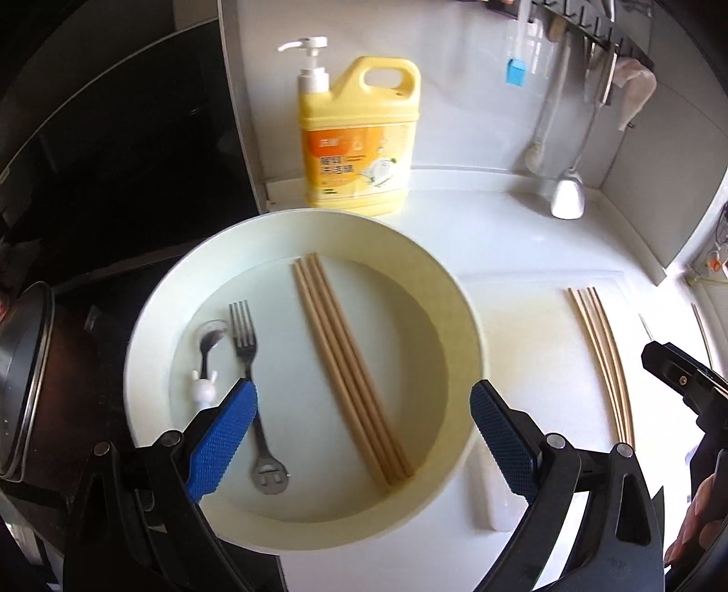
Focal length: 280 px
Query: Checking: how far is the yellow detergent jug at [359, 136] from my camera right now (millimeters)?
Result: 264
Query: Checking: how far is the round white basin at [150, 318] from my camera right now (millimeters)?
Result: 197
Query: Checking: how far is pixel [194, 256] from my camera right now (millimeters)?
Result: 231
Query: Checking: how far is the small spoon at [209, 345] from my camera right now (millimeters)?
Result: 222
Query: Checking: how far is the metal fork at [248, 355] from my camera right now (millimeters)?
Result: 230
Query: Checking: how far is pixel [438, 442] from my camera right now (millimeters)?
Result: 188
